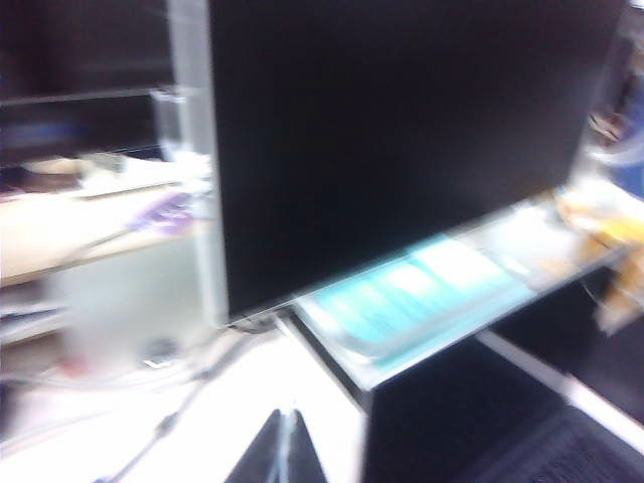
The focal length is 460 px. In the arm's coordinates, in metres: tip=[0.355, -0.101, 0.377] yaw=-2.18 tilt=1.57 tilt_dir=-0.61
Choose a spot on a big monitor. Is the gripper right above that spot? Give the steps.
Big monitor: pixel (403, 151)
Where the gripper would land: below the image
Error right in the image ≈ 0.071 m
Error up in the image ≈ 0.345 m
Image right, in the arm's axes = (cos(yaw), sin(yaw)) = (cos(-2.18), sin(-2.18)) = (-0.572, -0.820)
Image up, in the arm's axes = (-sin(yaw), cos(yaw)) = (0.820, -0.572)
Move = error right * image right + error up * image up = 0.071 * (-0.572, -0.820) + 0.345 * (0.820, -0.572) = (0.242, -0.256) m
New position = tip + move = (0.355, -0.101) + (0.242, -0.256) = (0.597, -0.357) m
Length of the move = sqrt(0.242^2 + (-0.256)^2) = 0.352 m
Lined up (within 0.02 m)? 0.352 >= 0.02, so no
